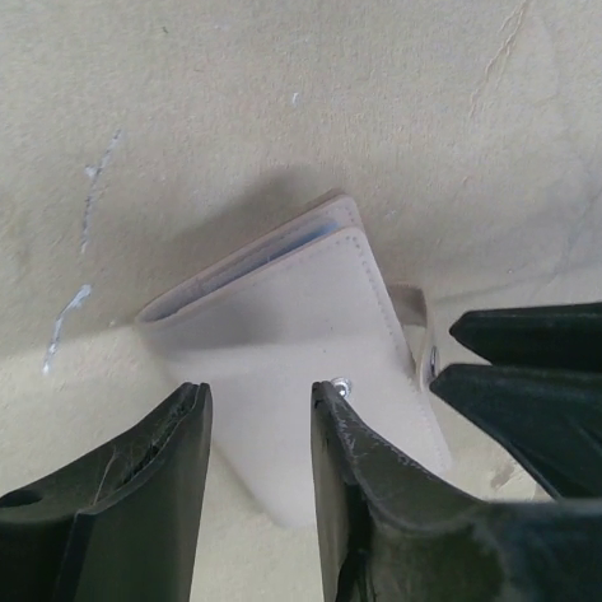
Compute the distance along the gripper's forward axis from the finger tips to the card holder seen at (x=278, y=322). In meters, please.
0.025 m
